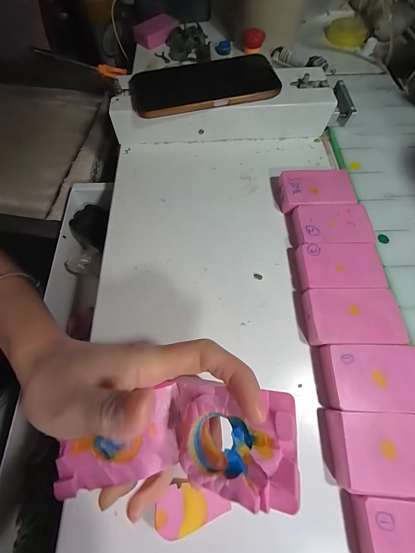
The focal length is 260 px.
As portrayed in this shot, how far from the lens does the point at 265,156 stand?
30.4 centimetres

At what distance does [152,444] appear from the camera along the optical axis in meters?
0.154

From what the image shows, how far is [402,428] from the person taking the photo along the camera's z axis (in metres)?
0.193

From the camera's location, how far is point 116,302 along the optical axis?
224 mm

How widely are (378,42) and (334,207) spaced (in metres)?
0.375

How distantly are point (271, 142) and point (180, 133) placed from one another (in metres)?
0.114

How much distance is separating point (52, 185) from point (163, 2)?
355mm

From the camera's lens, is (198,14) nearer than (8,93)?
Yes

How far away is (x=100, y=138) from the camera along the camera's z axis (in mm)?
389

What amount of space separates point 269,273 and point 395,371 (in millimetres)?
115

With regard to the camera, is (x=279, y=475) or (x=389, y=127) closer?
(x=279, y=475)

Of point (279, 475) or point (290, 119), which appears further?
point (290, 119)

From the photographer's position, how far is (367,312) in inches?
8.66

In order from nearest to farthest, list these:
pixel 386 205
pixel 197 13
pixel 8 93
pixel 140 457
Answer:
pixel 140 457 < pixel 386 205 < pixel 197 13 < pixel 8 93

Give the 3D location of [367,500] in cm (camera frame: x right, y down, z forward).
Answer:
(9.7, 13.6, 18.1)

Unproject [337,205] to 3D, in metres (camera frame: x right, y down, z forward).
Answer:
(0.127, -0.074, 0.258)

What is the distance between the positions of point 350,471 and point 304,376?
0.193ft

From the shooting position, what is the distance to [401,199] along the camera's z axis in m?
0.277

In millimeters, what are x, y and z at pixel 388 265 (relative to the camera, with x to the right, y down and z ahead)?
(165, -14, 250)

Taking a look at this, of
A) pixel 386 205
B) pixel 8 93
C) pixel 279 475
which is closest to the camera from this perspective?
pixel 279 475

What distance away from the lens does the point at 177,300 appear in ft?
0.768

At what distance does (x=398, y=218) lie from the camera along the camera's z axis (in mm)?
269

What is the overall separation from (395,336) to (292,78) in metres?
0.296
